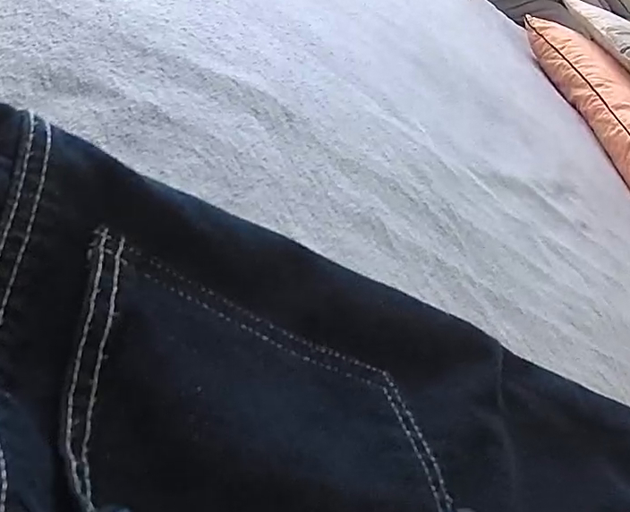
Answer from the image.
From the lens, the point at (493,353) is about 0.29 meters away.
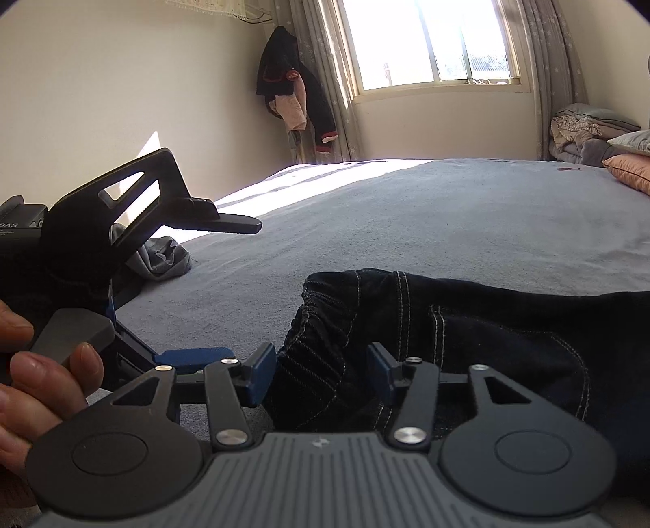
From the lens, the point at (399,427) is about 0.06 meters away.
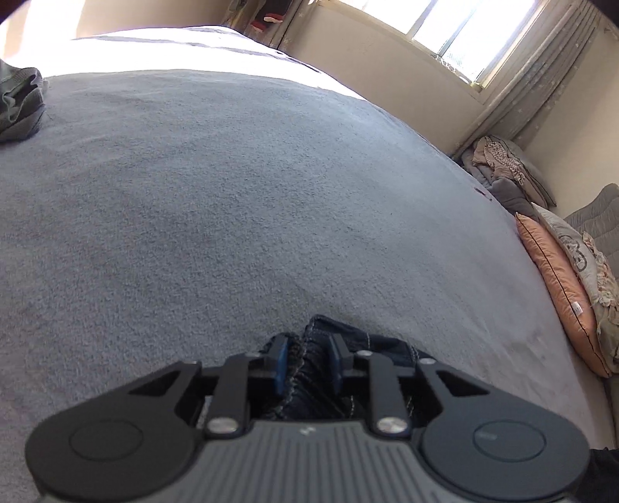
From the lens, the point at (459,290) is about 0.37 meters away.
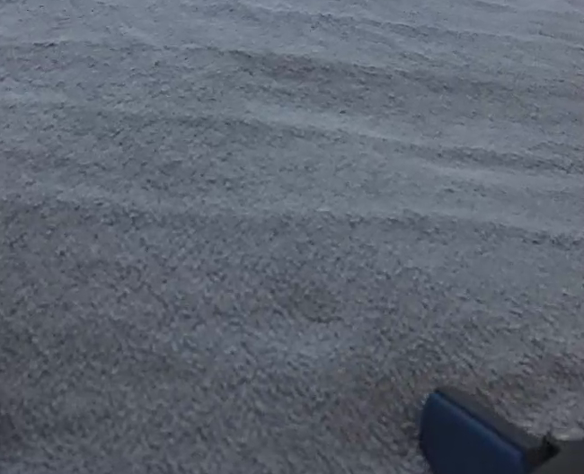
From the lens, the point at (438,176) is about 0.23 meters away.
